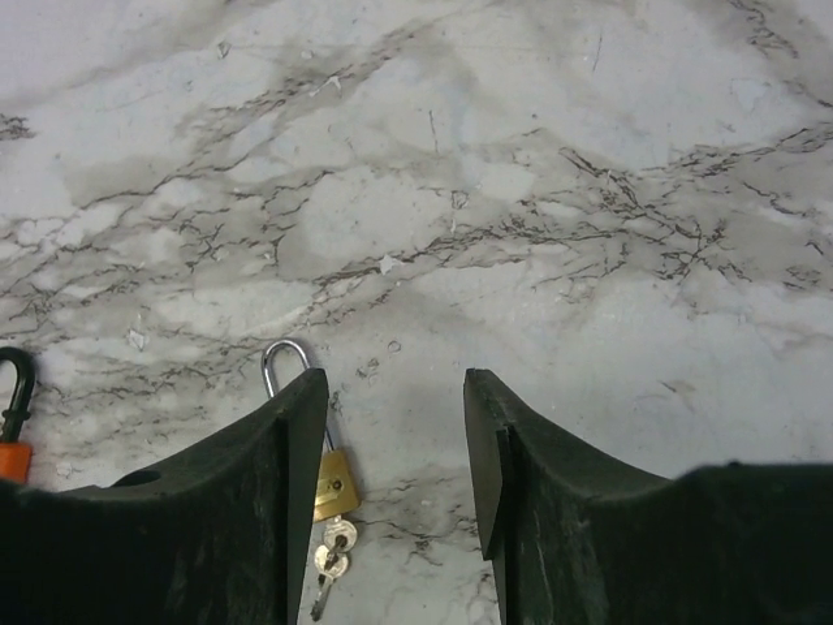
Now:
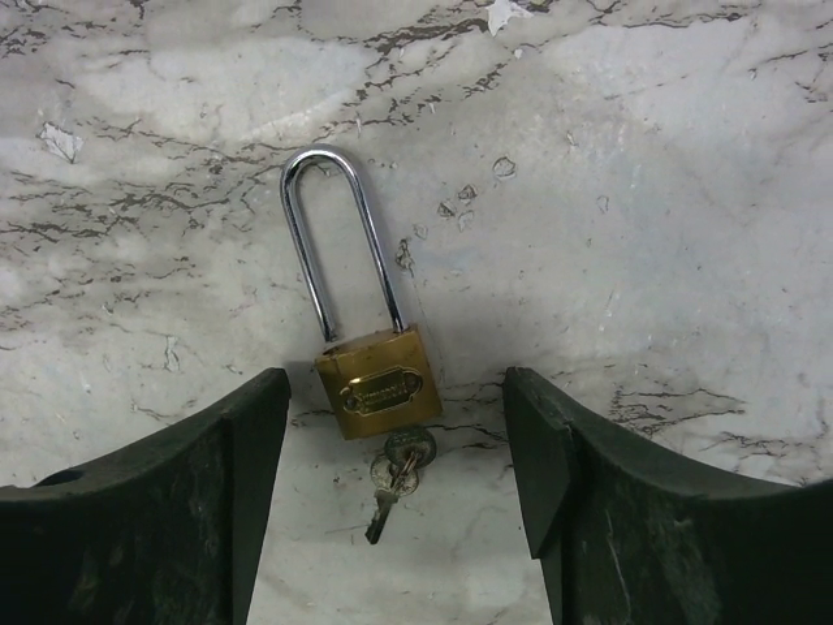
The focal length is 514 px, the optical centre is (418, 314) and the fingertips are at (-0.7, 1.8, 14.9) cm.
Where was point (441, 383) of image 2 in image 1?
[362, 489]
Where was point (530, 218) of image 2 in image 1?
[412, 376]
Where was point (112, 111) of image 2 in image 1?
[169, 321]
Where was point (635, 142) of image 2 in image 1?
[471, 329]
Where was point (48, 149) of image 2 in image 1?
[129, 343]
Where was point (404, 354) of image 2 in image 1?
[331, 465]
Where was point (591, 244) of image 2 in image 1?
[451, 391]
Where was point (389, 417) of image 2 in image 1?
[322, 509]
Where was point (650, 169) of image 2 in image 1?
[482, 345]
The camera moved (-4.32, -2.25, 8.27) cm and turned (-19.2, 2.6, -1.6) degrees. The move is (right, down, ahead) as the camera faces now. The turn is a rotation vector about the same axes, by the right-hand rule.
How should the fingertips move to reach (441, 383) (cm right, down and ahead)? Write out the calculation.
Match in image 1: (362, 489)
Lens distortion: small
Without the rotation = (362, 489) rotated by (19.2, -2.6, 1.6) degrees = (339, 309)
Shift in x = 339 - 441 = -102 px
Pixels from centre = 339 - 418 = -79 px
Depth = (focal length * move right - pixels from centre * move ahead) / shift = (514 * (-4.32) - (-79) * 8.27) / (-102) = (-2220.48 - (-653.33)) / (-102) = -1567.15 / (-102) = 15.4 cm
Right of the camera = (x - centre x) * depth / focal length = (441 - 418) * 15.4 / 514 = 0.7 cm
Down from the camera = (y - centre y) * depth / focal length = (383 - 314) * 15.4 / 514 = 2.1 cm
Offset = (right, down, depth) - fingertips = (0.7, 2.1, 15.4) - (-0.7, 1.8, 14.9) = (1.4, 0.3, 0.5) cm
Between the fingers? yes
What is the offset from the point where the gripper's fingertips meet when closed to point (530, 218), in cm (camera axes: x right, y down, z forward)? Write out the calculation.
Match in image 1: (412, 376)
Lens distortion: small
Without the rotation = (412, 376) rotated by (19.2, -2.6, 1.6) degrees = (389, 201)
Shift in x = 389 - 530 = -141 px
Pixels from centre = 389 - 418 = -29 px
Depth = (focal length * move right - pixels from centre * move ahead) / shift = (514 * (-4.32) - (-29) * 8.27) / (-141) = (-2220.48 - (-239.83)) / (-141) = -1980.65 / (-141) = 14.0 cm
Right of the camera = (x - centre x) * depth / focal length = (530 - 418) * 14.0 / 514 = 3.1 cm
Down from the camera = (y - centre y) * depth / focal length = (218 - 314) * 14.0 / 514 = -2.6 cm
Offset = (right, down, depth) - fingertips = (3.1, -2.6, 14.0) - (-0.7, 1.8, 14.9) = (3.8, -4.4, -0.9) cm
Between the fingers? no
